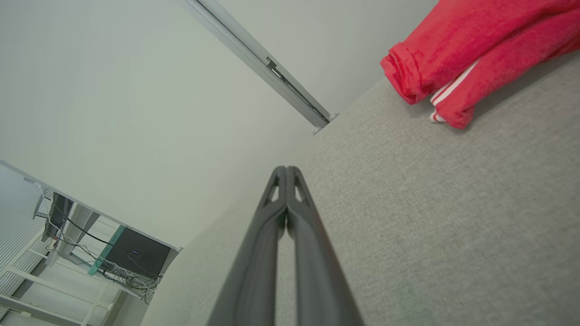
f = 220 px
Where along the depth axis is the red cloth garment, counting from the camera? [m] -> Its depth is about 0.168m.
